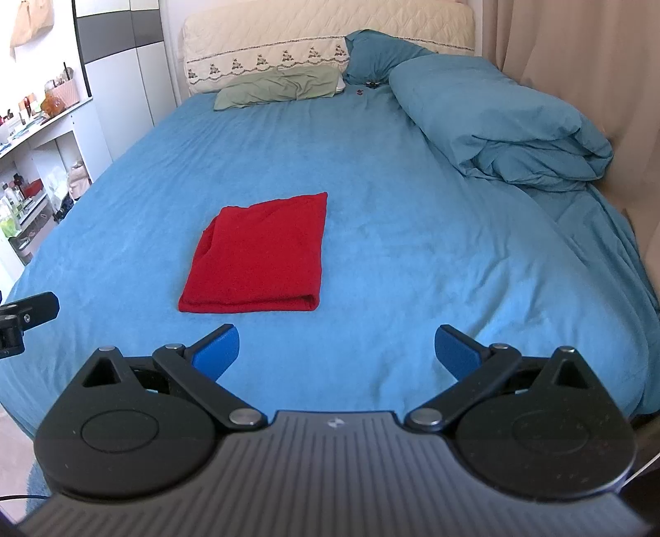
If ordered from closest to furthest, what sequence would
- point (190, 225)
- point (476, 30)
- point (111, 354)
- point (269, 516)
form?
point (269, 516)
point (111, 354)
point (190, 225)
point (476, 30)

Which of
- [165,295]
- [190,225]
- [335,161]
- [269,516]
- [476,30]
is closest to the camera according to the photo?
[269,516]

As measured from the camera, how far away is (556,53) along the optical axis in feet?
1.77

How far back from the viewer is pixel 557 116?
0.49m

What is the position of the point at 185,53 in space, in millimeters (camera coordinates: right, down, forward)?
(-917, -1294, 1393)

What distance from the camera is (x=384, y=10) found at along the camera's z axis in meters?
1.26

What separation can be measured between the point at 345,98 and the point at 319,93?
148mm

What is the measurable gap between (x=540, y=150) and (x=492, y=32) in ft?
2.52

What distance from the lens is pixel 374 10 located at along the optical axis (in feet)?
4.14

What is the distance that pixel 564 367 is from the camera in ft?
0.23

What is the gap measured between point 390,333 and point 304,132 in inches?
35.39

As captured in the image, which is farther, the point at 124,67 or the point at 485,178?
the point at 124,67

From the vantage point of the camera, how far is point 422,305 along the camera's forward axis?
432mm

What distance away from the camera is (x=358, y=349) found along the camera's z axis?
1.254 ft

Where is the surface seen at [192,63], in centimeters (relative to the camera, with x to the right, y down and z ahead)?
(-87.3, -122.5, 143.1)

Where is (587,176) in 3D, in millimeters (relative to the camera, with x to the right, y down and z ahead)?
(648, -224, 561)

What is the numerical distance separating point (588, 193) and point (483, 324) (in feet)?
1.92

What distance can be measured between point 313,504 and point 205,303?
1.477 ft

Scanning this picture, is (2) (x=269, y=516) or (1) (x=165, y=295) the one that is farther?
(1) (x=165, y=295)

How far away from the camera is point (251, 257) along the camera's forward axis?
511 millimetres

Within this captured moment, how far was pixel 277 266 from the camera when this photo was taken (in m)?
0.49

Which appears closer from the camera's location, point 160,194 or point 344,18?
point 160,194

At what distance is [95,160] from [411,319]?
4.652ft
